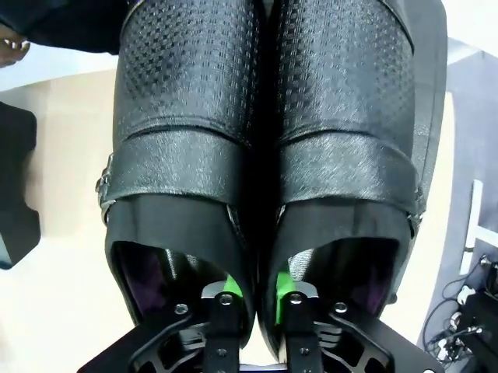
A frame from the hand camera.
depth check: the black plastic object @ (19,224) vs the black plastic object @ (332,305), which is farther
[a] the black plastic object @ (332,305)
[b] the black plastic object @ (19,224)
b
